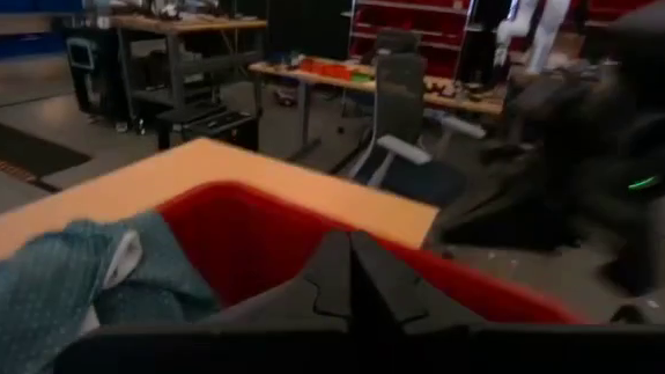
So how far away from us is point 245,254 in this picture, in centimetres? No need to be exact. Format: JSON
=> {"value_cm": 51}
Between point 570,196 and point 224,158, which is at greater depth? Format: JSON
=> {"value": "point 224,158"}
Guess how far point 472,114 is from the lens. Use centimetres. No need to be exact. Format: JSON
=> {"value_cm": 252}
